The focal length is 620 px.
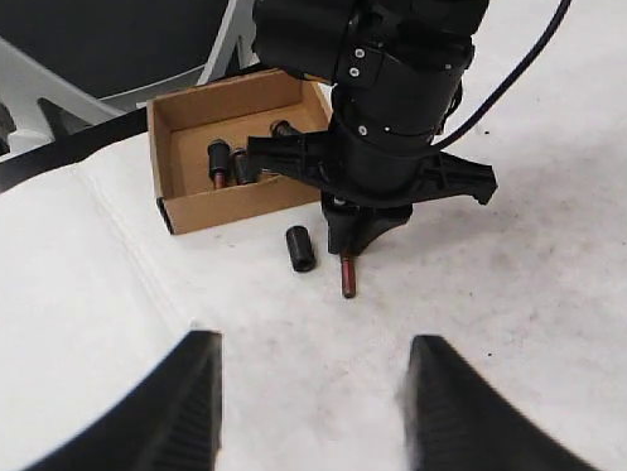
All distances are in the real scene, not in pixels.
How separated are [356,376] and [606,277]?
0.595 feet

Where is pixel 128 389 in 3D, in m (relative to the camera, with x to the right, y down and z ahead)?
(-0.117, 0.097, 0.400)

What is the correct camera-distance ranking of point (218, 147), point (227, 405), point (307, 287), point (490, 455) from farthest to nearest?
point (218, 147) → point (307, 287) → point (227, 405) → point (490, 455)

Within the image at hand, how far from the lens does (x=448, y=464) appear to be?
0.302ft

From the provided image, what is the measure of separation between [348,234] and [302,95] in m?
0.237

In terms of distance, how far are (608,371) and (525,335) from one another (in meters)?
0.049

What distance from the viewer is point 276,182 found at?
1.575 ft

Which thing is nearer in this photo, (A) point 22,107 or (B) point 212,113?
(B) point 212,113

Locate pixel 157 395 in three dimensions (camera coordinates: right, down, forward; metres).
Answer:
(-0.022, 0.023, 0.089)

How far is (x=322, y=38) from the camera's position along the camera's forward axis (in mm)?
298

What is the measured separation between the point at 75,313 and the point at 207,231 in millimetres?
114

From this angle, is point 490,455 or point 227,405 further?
point 227,405

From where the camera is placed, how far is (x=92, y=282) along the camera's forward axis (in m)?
0.471

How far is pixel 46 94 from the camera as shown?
0.815 meters

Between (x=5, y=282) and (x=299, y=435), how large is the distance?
10.58 inches

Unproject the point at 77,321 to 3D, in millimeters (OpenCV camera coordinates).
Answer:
(-167, 60, 444)

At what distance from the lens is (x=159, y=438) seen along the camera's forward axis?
0.079 meters

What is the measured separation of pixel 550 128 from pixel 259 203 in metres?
0.263

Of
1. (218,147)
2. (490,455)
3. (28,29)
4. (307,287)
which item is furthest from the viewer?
(28,29)

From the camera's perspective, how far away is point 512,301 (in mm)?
415

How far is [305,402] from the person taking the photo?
1.243ft

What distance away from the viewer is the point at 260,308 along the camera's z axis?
1.424ft

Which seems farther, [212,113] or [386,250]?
[212,113]
